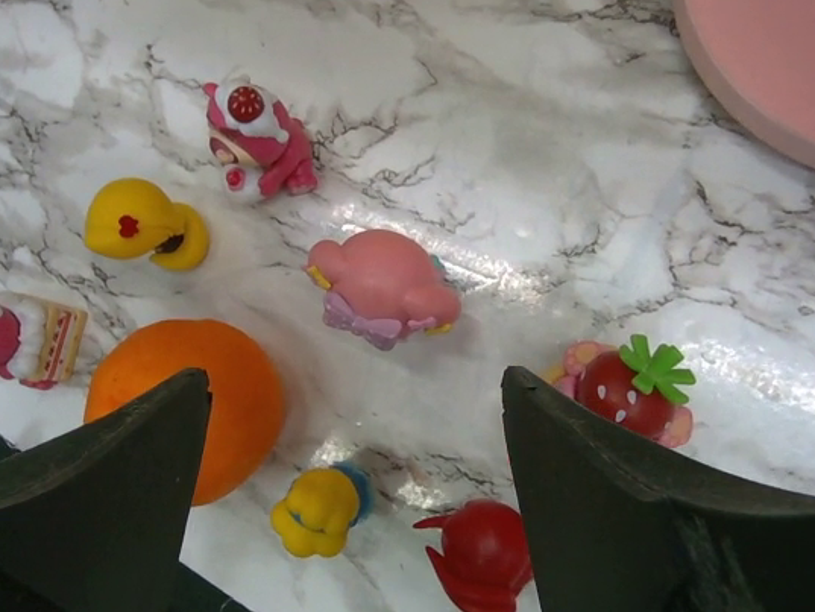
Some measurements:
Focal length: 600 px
- Pulling the yellow duck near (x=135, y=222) toward the side edge of the photo it's closest to: right or left?
- Left.
- After a horizontal mirror of the image, is the red toy near (x=483, y=568) found to the left or right of the yellow toy near (x=328, y=500)?
- Left.
- Suppose the picture is shown in a mirror. Does the yellow duck then appear on the right?
- Yes.
- If the photo were rotated 90 degrees clockwise, which would be further right: the yellow toy near (x=328, y=500) or the pink strawberry-capped toy near (x=389, y=293)?
- The pink strawberry-capped toy.
- After the wrist spins the camera half a turn around its viewing axis, where would the yellow toy near (x=328, y=500) be relative to the red toy near (x=483, y=568): right or left?
- Right.
